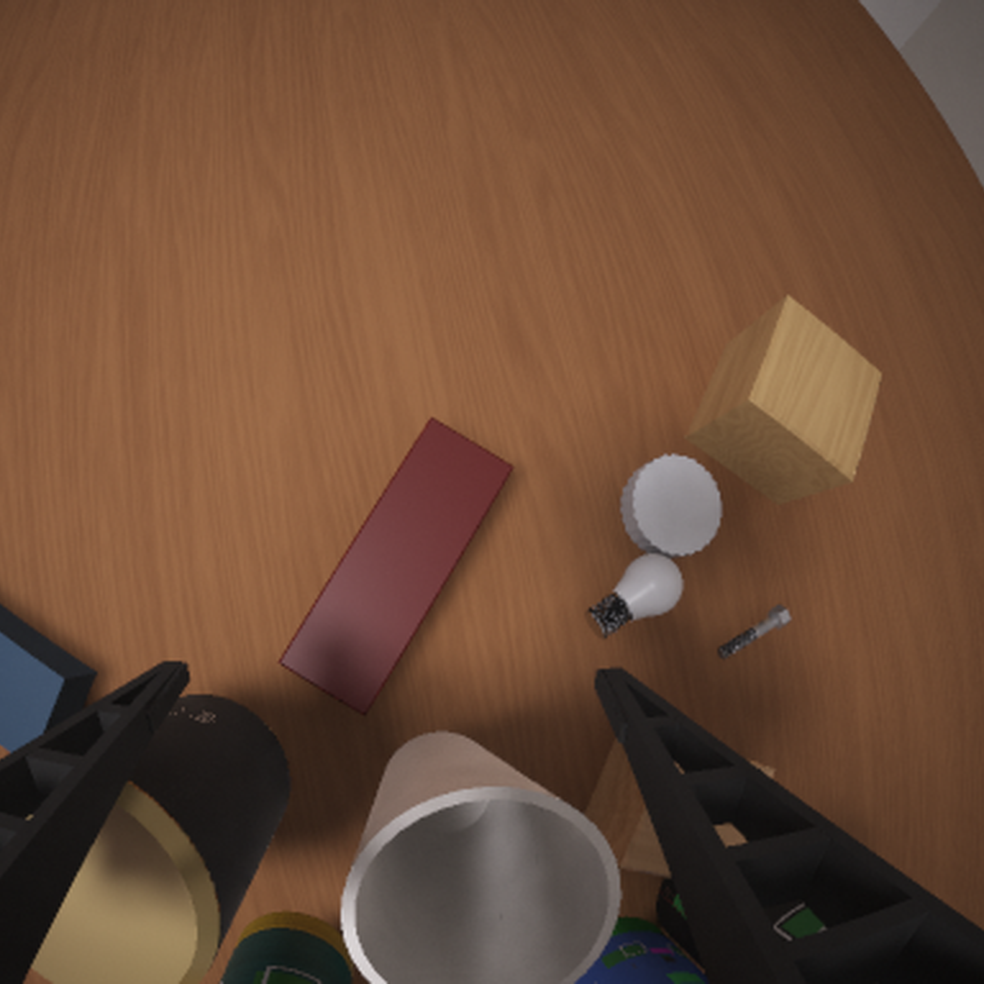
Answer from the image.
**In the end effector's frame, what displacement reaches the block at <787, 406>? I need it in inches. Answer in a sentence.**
In the end effector's own frame, reaching the block at <787, 406> takes a move of 5.7 inches right, 2.1 inches up and 3.5 inches forward.

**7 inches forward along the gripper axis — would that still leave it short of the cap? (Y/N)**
N.

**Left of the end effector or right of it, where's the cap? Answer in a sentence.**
To bring the tool in line with the cap, nudge it right.

